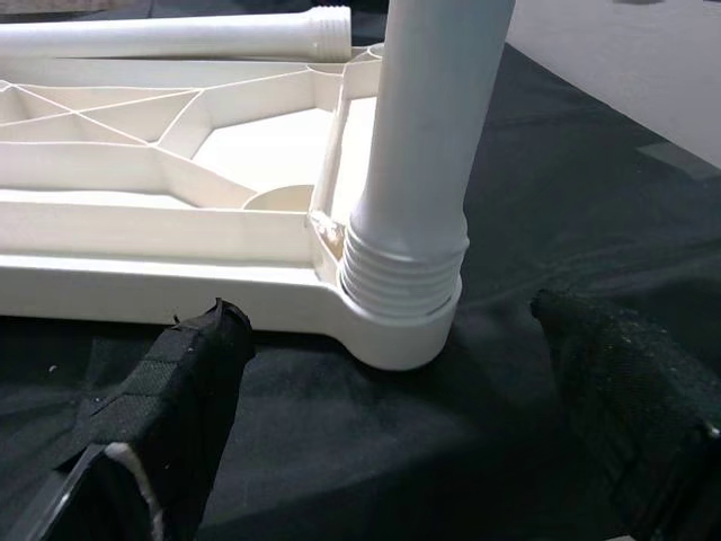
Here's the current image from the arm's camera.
**Question:** For this photo, is the spot at (399,71) or the spot at (473,392) closer to the camera? Use a full sentence.
**Answer:** Of the spot at (399,71) and the spot at (473,392), the lower depth value goes to the spot at (399,71).

**Question:** From where this photo was taken, how far away is the spot at (264,416) in cm? Use a full sentence.
**Answer:** The camera is separated from the spot at (264,416) by 18.5cm.

**Question:** At what distance from the camera does the spot at (435,200) appear in cm? Use a full sentence.
**Answer:** In this image, the depth of the spot at (435,200) is roughly 15.3cm.

**Question:** What distance is the spot at (374,362) from the camera at in cm? Use a full sentence.
**Answer:** The z-distance from the camera to the spot at (374,362) is 19.8cm.

**Question:** Would the spot at (198,58) be more than 100cm from the camera in this shot?
**Answer:** nope

**Question:** Estimate depth: the spot at (573,311). Measure in cm. Use a full sentence.
**Answer:** The spot at (573,311) appears at a camera distance of 8.9cm.

